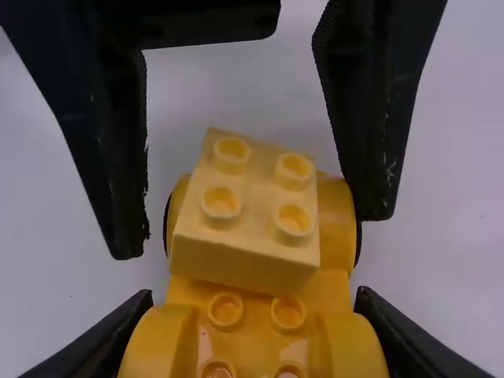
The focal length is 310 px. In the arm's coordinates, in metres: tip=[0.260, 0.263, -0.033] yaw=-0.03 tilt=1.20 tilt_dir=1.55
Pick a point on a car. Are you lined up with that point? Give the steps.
Car: pixel (256, 342)
Going straight down, the gripper lands at: (255, 305)
Gap right in the picture ≈ 0.000 m
Gap up in the picture ≈ -0.015 m
Picture right, in the arm's axes = (cos(yaw), sin(yaw)) = (cos(-0.03), sin(-0.03)) = (1.000, -0.030)
Picture up, in the arm's axes = (-sin(yaw), cos(yaw)) = (0.030, 1.000)
Move = gap right × picture right + gap up × picture up = 0.000 × (1.000, -0.030) + (-0.015) × (0.030, 1.000) = (0.000, -0.015) m
Target = tip + move = (0.260, 0.263) + (0.000, -0.015) = (0.260, 0.248) m
Length of the move = √(0.000² + (-0.015)²) = 0.015 m
Lined up (within 0.02 m)? 0.015 < 0.02, so yes
